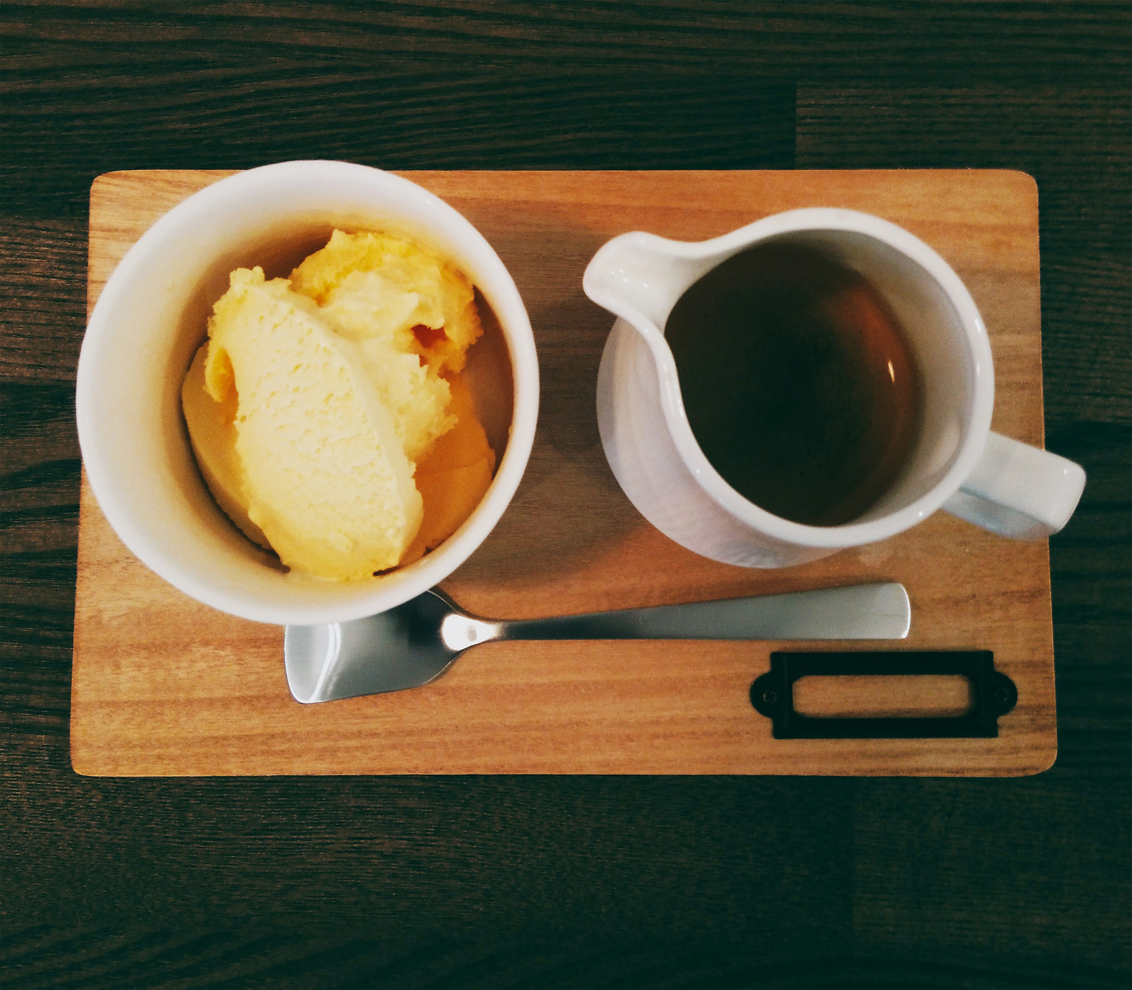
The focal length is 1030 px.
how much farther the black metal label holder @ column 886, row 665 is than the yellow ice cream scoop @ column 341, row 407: 51 millimetres
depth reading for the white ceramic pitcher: 187 millimetres
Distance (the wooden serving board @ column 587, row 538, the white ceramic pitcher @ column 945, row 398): 82 millimetres
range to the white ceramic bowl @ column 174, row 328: 198 millimetres
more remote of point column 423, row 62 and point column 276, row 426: point column 423, row 62
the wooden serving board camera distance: 231 millimetres
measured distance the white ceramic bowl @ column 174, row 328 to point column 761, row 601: 135 millimetres
